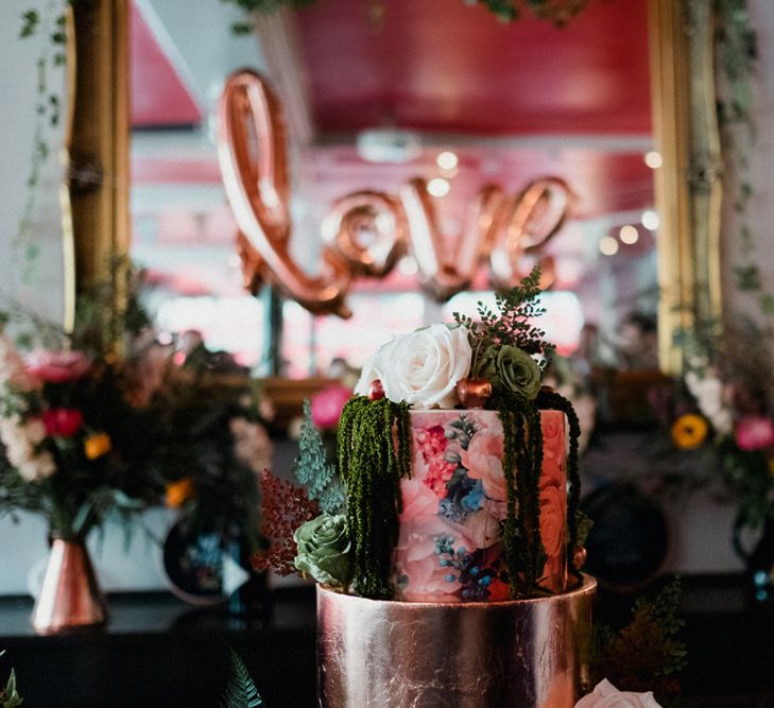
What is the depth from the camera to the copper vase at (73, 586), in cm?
172.9
